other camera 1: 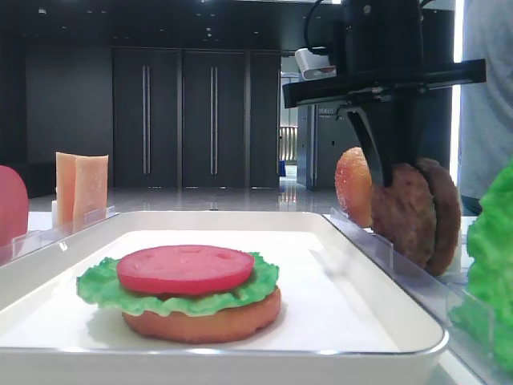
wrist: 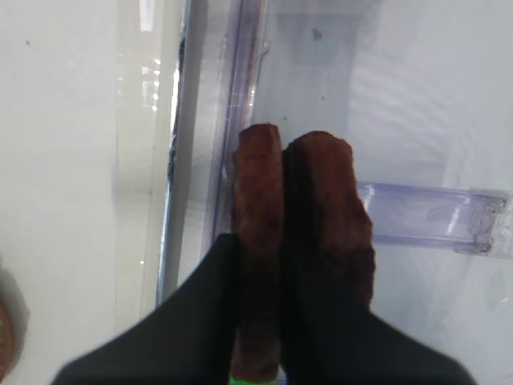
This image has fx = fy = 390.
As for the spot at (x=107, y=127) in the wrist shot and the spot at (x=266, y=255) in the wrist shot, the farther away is the spot at (x=107, y=127) in the wrist shot.
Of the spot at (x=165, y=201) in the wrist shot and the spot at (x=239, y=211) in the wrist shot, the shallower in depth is the spot at (x=239, y=211) in the wrist shot.
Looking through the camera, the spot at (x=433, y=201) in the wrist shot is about 22 cm away.
